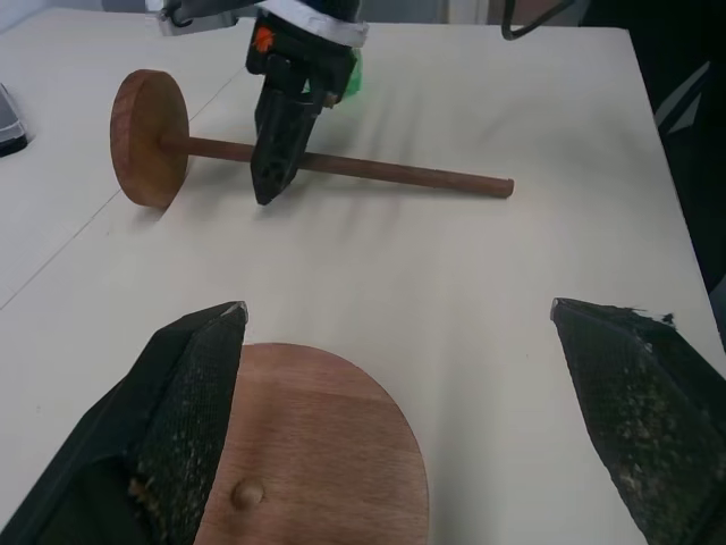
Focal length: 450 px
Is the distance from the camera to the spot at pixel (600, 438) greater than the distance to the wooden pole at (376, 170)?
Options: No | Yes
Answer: No
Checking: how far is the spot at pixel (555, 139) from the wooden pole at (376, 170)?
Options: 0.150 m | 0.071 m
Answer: 0.150 m
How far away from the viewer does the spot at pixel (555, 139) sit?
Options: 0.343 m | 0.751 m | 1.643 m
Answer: 0.343 m
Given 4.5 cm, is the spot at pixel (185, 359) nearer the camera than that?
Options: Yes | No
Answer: No
